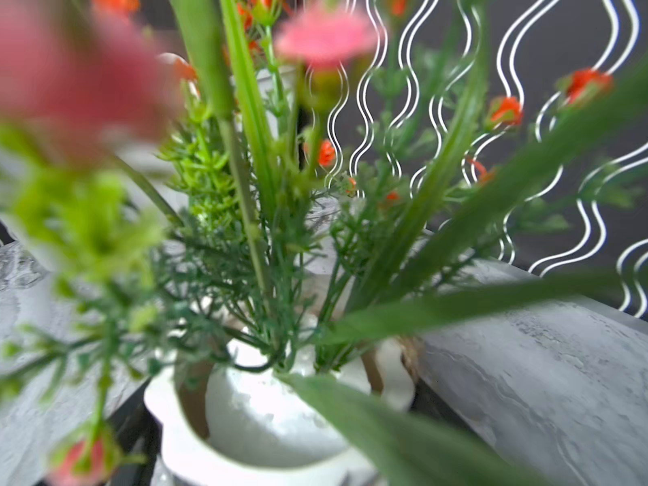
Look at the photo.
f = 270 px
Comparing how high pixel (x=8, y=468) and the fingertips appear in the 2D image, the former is lower.
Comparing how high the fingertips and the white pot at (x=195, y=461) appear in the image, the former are higher.
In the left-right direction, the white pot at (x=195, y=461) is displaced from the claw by 1 inch left.
